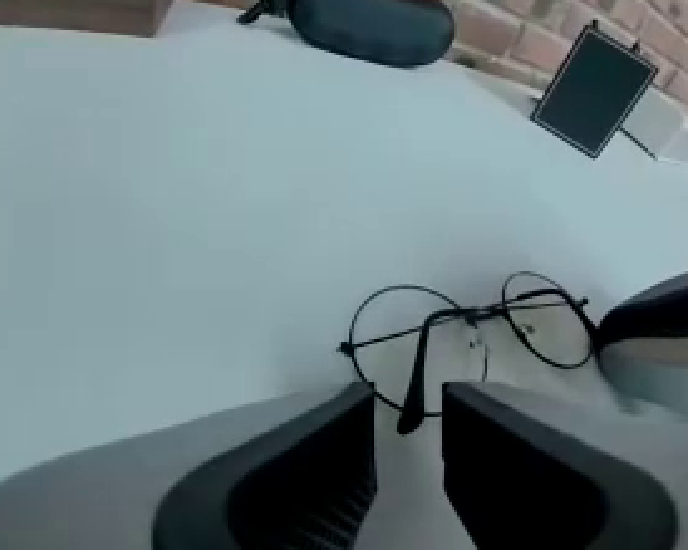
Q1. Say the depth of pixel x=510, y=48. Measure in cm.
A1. 42 cm.

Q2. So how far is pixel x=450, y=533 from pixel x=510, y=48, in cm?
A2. 54 cm.

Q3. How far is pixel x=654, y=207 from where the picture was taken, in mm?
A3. 316 mm.

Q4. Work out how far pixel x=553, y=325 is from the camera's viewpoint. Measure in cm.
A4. 18 cm.

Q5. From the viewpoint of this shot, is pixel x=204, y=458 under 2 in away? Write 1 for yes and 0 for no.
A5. 0

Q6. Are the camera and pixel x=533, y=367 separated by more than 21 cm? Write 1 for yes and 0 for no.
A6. 0

